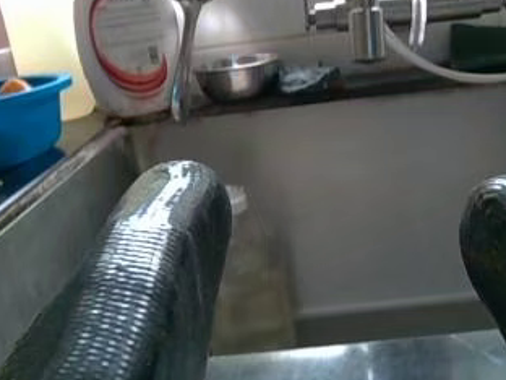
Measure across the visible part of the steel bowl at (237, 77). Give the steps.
True span: about 7.2 cm
Edge pixels: (199, 82), (278, 73)
Span in the image = sqrt((278 - 199)^2 + (82 - 73)^2) = 80 px
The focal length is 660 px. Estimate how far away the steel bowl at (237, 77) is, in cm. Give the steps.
Distance from the camera = focal length * true span / span in the image = 660 * 7.2 / 80 = 59.4 cm
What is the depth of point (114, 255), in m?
0.07
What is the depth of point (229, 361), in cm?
21.1
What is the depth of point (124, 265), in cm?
6.7
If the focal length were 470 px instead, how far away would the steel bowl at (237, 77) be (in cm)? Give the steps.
Distance from the camera = focal length * true span / span in the image = 470 * 7.2 / 80 = 42.3 cm
